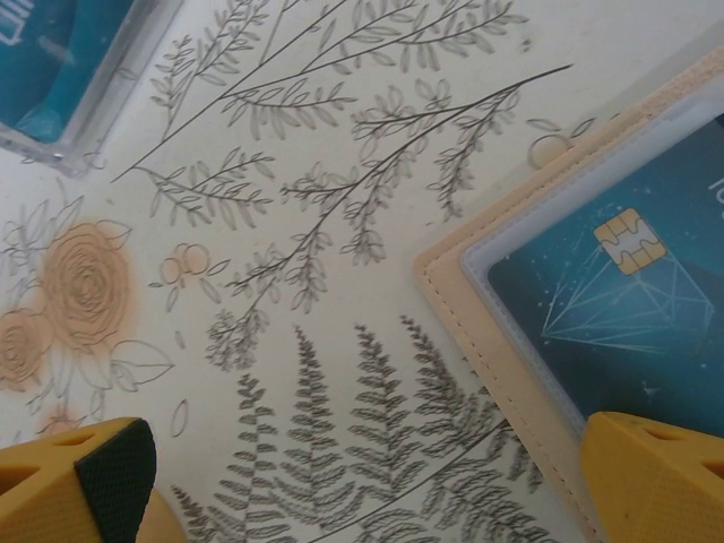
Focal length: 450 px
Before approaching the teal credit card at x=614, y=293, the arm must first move 2 inches right and 1 inch up.
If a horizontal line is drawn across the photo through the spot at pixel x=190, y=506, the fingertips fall above it.
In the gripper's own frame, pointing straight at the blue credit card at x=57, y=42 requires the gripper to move up.
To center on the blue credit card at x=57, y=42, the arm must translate left.
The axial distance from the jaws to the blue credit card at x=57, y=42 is 3 inches.
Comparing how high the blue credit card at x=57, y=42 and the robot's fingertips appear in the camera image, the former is higher.
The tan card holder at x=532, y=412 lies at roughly 4 inches from the camera.
